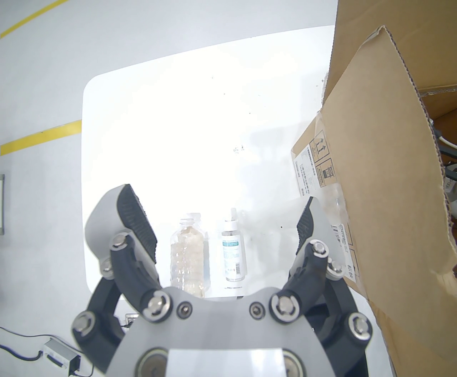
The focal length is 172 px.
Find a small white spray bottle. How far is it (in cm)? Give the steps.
Location: (233, 249)
Opposite edges: (230, 211), (236, 282)
Size in the image = sqrt((236 - 230)^2 + (282 - 211)^2) = 71 px
Actual size: about 13.7 cm
Depth = focal length * actual size / size in the image = 172 * 13.7 / 71 = 33.2 cm
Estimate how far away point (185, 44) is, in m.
1.131
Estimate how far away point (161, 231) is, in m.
0.391
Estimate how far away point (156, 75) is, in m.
0.422
